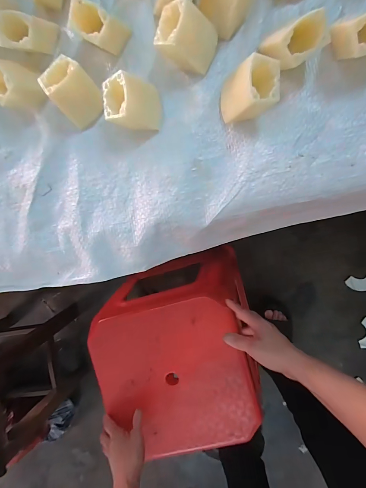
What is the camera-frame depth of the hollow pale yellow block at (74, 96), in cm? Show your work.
Edges: (49, 66), (98, 118)
Real span parallel to the image plane ≈ 6.2 cm
Span in pixels = √((98 - 49)² + (118 - 66)²) = 71 px
Focal length ≈ 260 px
Distance = focal length · real span / span in pixels = 260 · 6.2 / 71 = 22.7 cm
